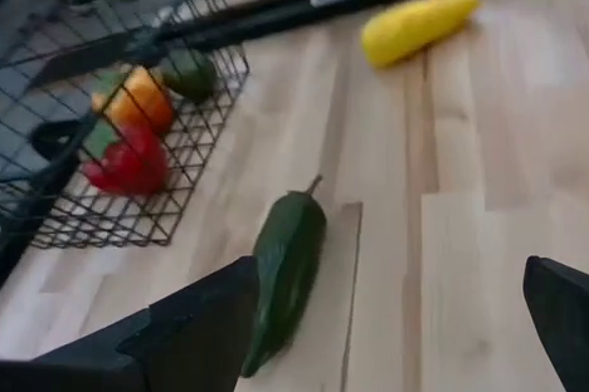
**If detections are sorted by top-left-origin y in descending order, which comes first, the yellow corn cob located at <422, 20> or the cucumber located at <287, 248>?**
the cucumber

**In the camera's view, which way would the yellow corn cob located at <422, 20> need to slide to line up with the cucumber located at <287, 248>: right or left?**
left

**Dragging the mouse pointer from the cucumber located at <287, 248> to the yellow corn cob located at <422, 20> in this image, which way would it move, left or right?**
right

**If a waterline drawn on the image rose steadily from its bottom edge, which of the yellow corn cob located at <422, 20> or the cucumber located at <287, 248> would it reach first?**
the cucumber

